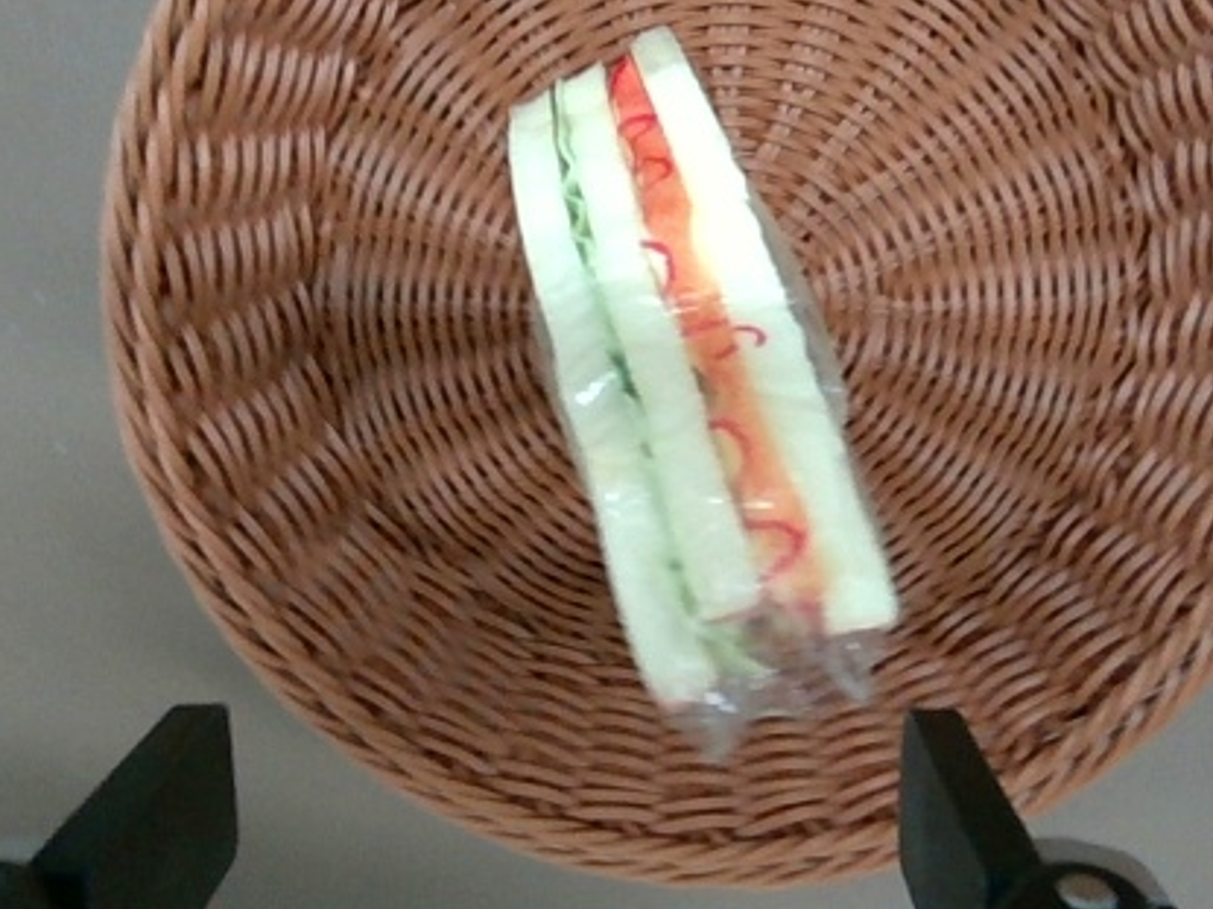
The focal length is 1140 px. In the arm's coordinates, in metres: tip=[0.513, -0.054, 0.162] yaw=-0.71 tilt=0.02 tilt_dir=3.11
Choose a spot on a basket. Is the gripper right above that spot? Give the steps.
Basket: at (1006, 24)
Where the gripper would land: (597, 602)
Error right in the image: about 0.099 m
Error up in the image: about 0.112 m
Image right, in the arm's axes = (cos(yaw), sin(yaw)) = (cos(-0.71), sin(-0.71)) = (0.758, -0.652)
Image up, in the arm's axes = (-sin(yaw), cos(yaw)) = (0.652, 0.758)
Move = error right * image right + error up * image up = 0.099 * (0.758, -0.652) + 0.112 * (0.652, 0.758) = (0.148, 0.020) m
New position = tip + move = (0.513, -0.054) + (0.148, 0.020) = (0.661, -0.034) m
Distance to move = sqrt(0.148^2 + 0.020^2) = 0.149 m
Lined up (within 0.02 m)? 0.149 >= 0.02, so no
